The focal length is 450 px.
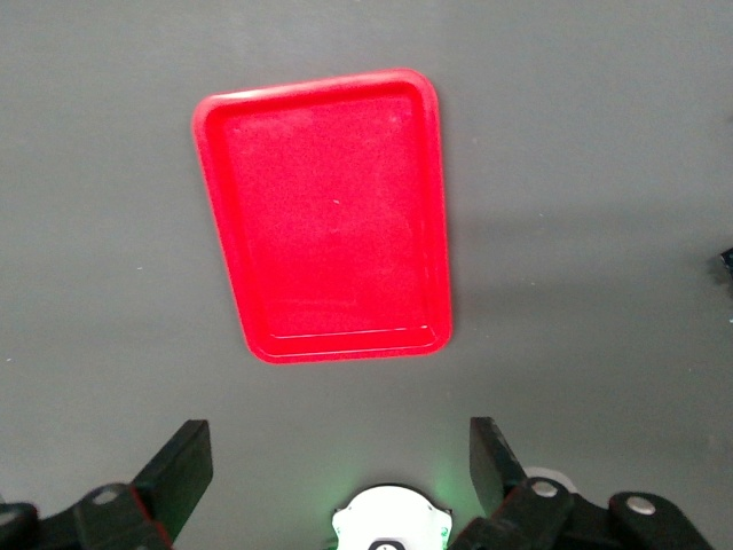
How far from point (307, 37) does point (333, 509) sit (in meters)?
0.67

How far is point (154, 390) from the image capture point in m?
0.65

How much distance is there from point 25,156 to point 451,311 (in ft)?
1.82

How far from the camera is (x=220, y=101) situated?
479 mm

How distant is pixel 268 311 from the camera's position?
0.58 m

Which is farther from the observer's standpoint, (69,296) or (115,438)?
(115,438)

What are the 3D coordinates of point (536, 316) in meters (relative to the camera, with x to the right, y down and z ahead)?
(0.210, 0.046, 0.558)

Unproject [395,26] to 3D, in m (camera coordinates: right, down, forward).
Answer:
(0.026, -0.260, 0.453)

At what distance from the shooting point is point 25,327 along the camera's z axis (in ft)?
2.05

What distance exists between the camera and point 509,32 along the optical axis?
17.62 inches

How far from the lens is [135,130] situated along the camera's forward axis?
51.2cm

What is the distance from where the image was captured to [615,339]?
561 millimetres

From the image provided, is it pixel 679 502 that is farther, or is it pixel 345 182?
pixel 679 502

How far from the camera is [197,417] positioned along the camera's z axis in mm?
659

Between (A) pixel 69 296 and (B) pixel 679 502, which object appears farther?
(B) pixel 679 502

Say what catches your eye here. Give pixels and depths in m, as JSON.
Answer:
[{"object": "red tray", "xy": [325, 219], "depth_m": 0.533}]

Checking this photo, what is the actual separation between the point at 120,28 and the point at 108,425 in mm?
553

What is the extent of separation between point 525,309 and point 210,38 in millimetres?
478
